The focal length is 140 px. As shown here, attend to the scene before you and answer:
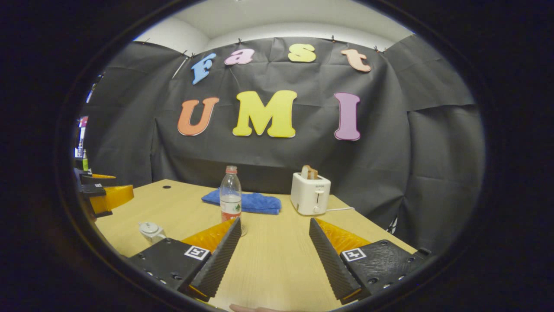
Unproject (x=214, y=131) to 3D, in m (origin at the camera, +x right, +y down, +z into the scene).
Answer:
(-0.402, -0.201, 0.797)

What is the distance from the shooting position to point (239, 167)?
0.772 m

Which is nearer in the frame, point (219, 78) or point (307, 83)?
point (307, 83)

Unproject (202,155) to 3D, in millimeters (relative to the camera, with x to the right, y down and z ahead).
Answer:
(-488, -30, 801)

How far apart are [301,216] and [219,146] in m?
0.637

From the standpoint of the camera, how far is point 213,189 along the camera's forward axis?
0.772m

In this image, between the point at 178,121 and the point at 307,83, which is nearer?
the point at 307,83

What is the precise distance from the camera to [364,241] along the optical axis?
0.078 meters

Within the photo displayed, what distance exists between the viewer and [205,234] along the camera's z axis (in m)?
0.093

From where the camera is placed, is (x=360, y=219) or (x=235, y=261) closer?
(x=235, y=261)

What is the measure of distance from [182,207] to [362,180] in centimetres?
90.9

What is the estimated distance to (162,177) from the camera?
865 mm

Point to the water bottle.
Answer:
(230, 193)

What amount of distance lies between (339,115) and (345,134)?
12.6 cm

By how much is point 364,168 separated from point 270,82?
0.812 m

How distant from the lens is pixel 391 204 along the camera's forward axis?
1.982 feet

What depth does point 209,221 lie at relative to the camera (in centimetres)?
40.1

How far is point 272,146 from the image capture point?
2.445 feet
